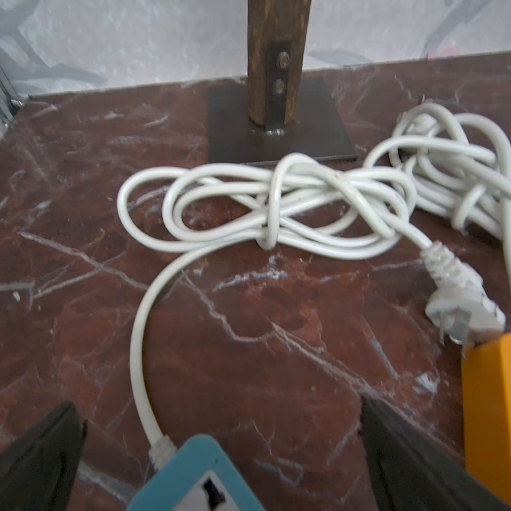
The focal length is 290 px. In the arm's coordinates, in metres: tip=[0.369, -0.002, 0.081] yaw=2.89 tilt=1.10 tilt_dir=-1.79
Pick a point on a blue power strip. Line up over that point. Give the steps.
Blue power strip: at (199, 483)
Where the gripper would land: (228, 439)
Gap right in the picture ≈ -0.011 m
Gap up in the picture ≈ -0.017 m
Picture right, in the arm's axes = (cos(yaw), sin(yaw)) = (cos(2.89), sin(2.89)) = (-0.969, 0.249)
Picture up, in the arm's axes = (-sin(yaw), cos(yaw)) = (-0.249, -0.969)
Move = gap right × picture right + gap up × picture up = -0.011 × (-0.969, 0.249) + (-0.017) × (-0.249, -0.969) = (0.015, 0.014) m
New position = tip + move = (0.369, -0.002) + (0.015, 0.014) = (0.384, 0.012) m
Distance to move = √(0.015² + 0.014²) = 0.021 m
Lined up before moving (within 0.02 m)? 0.021 ≥ 0.02, so no
